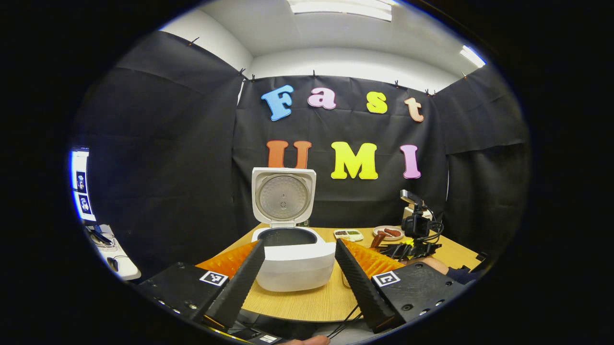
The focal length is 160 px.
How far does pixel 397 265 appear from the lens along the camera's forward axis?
0.08 meters

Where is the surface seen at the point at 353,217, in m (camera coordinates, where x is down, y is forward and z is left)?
(0.326, 0.973, -0.323)

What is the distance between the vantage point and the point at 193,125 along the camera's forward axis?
2.091 feet

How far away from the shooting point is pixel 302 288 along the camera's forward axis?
0.951ft

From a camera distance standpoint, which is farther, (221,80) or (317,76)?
(317,76)

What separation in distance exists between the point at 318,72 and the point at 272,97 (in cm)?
62.9

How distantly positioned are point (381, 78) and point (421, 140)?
0.85 m

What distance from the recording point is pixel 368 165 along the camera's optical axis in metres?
0.98

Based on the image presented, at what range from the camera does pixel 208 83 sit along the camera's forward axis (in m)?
0.64

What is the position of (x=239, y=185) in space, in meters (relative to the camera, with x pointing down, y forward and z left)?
(0.078, 0.985, 0.458)

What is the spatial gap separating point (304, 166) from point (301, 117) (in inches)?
15.99

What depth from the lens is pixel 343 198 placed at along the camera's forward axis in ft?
3.23

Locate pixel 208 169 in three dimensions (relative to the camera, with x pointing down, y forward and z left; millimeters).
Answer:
(-36, 774, 577)

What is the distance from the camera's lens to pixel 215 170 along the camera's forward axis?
2.718ft

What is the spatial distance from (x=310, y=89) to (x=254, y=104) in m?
0.45

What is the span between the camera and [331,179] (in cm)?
99.4

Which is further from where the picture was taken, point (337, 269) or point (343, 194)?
point (343, 194)

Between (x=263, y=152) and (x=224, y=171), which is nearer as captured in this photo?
(x=224, y=171)

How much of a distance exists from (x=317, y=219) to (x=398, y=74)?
1881mm

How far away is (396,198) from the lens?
95.5 centimetres

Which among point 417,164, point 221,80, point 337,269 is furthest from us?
point 417,164

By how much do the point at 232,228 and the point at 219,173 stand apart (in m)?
0.45

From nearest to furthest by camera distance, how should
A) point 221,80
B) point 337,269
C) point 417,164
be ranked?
point 337,269 < point 221,80 < point 417,164
